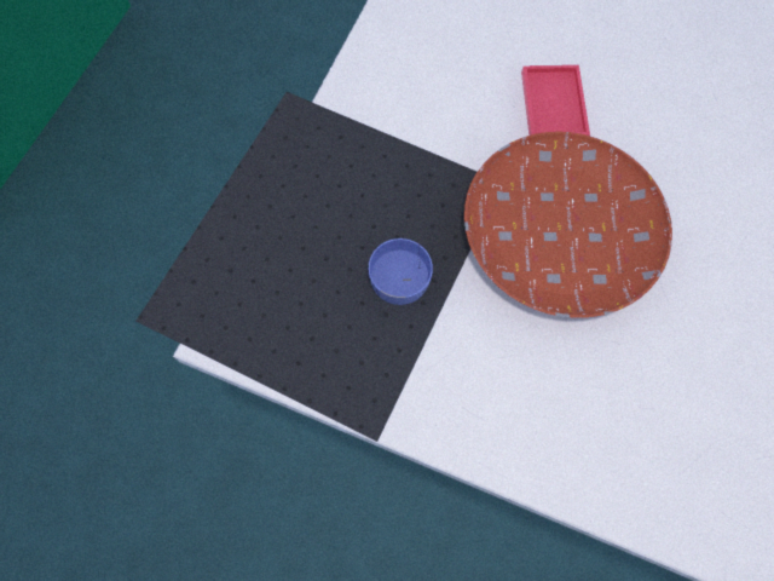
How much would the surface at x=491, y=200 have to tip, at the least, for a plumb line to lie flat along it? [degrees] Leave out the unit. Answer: 66
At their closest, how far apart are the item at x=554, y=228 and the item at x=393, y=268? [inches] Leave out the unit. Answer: 2
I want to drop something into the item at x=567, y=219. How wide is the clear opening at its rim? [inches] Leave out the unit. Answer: 9
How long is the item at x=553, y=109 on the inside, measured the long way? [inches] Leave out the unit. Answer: 4
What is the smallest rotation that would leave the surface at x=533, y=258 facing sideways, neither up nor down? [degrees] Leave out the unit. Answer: 90
